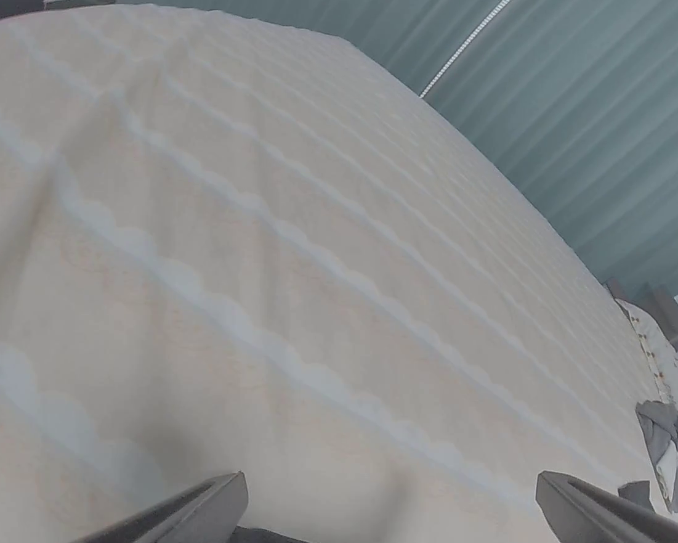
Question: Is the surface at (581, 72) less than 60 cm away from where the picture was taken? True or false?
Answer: False.

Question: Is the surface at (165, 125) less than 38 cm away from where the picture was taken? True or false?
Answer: True.

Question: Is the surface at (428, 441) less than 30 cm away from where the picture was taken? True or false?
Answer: True.

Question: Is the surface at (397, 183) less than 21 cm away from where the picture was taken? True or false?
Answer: False.

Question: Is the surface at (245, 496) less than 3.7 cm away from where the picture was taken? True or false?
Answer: False.

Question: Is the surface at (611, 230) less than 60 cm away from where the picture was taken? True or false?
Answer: False.

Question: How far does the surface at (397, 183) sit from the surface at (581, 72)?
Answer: About 121.6 cm.

